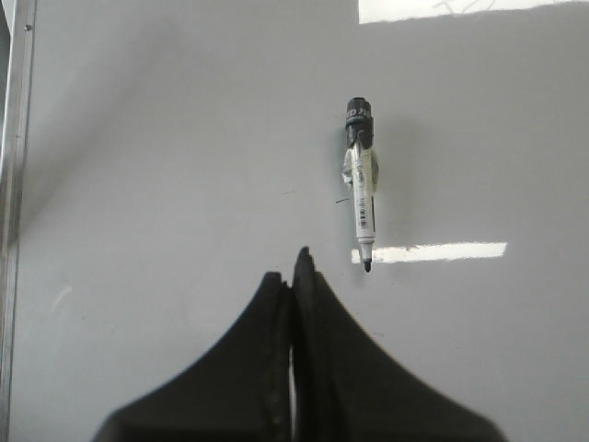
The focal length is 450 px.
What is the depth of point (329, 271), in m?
0.36
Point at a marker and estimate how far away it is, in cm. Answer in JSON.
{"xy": [363, 193], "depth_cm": 35.0}
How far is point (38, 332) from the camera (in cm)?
37.0
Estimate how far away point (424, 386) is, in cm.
7.0
